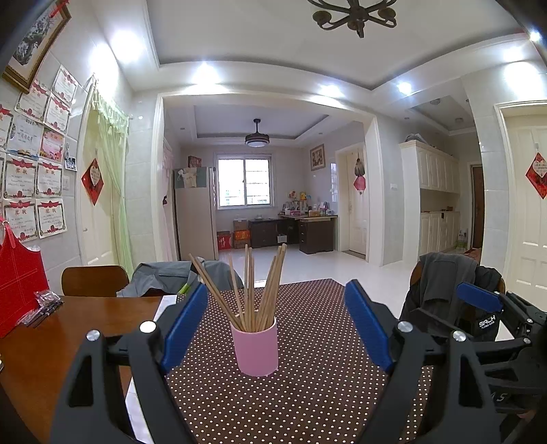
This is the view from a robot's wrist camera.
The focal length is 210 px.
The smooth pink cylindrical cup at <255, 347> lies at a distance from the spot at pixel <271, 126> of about 4.3 m.
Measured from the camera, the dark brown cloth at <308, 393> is 0.3 m away.
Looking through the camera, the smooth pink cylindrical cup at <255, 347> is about 0.3 m away.
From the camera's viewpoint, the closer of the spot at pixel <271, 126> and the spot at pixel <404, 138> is the spot at pixel <404, 138>.
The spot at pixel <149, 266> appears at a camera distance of 0.8 m.
